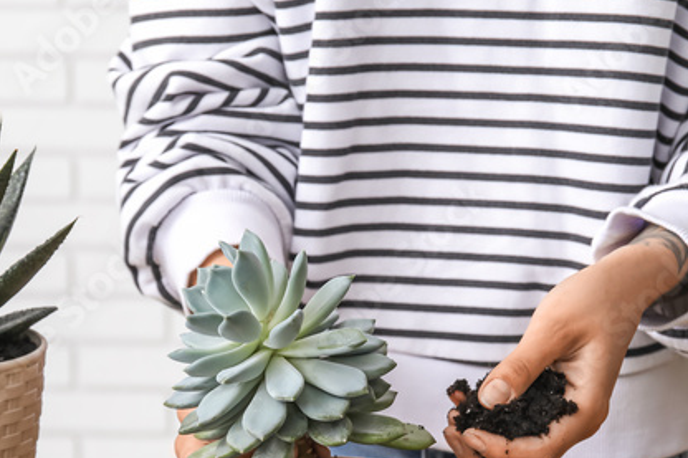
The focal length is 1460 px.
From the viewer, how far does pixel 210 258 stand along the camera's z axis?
125 cm

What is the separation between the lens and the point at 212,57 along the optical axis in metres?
1.45

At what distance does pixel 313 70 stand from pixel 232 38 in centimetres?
10

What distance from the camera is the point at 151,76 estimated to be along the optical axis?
1.43 m

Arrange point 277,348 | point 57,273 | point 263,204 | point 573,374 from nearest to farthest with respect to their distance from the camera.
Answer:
point 277,348 < point 573,374 < point 263,204 < point 57,273

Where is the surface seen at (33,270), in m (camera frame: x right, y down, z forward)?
(-0.23, 0.03, 1.06)

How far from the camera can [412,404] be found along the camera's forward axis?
1.46 m

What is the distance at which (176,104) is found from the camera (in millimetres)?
1426

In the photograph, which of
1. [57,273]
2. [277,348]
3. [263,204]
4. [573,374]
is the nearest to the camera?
[277,348]

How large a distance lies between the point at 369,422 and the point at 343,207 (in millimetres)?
586

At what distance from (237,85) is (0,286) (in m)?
0.48

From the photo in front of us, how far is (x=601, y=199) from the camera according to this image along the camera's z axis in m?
1.42

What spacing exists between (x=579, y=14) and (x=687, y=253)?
0.31 meters

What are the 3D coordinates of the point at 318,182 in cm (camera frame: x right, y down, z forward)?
(-3, -5, 144)

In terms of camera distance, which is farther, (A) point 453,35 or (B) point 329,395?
(A) point 453,35

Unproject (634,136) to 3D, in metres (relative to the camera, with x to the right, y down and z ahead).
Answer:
(0.27, -0.09, 1.42)

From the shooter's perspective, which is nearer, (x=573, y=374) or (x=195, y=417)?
(x=195, y=417)

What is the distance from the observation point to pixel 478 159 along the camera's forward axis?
145 centimetres

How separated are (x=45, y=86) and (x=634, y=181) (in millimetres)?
1658

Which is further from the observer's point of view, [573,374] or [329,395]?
[573,374]

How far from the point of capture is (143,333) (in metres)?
2.92

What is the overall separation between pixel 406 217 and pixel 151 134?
0.27m

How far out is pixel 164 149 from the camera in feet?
4.53
